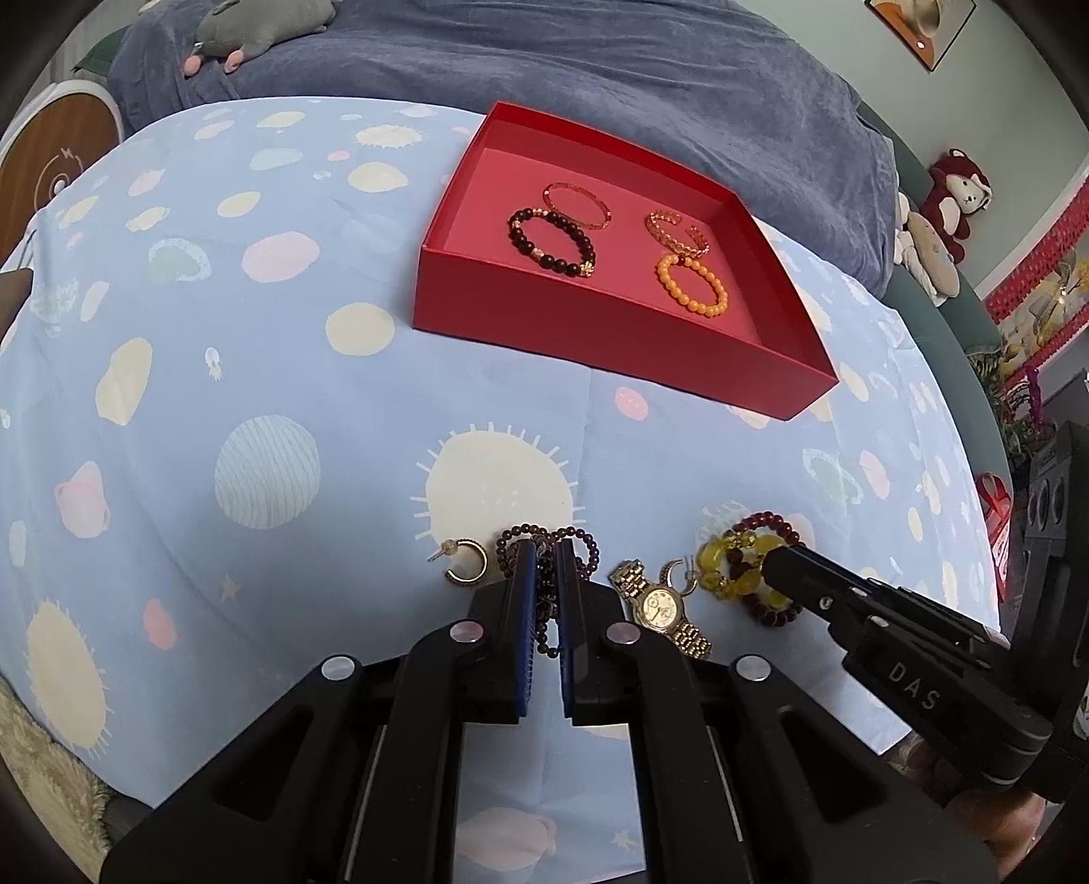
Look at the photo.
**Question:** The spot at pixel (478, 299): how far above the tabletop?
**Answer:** roughly 2.8 centimeters

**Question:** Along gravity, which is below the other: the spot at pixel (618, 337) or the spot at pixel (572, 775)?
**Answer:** the spot at pixel (572, 775)

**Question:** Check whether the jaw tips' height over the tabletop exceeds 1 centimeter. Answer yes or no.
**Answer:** yes

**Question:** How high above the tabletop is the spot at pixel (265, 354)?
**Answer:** roughly 0.0 centimeters

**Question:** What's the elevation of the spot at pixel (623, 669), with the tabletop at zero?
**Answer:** roughly 7.7 centimeters

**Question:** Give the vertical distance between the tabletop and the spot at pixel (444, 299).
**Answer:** roughly 2.4 centimeters

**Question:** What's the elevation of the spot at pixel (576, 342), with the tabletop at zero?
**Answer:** roughly 1.6 centimeters

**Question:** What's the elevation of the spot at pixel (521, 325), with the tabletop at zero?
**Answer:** roughly 1.8 centimeters

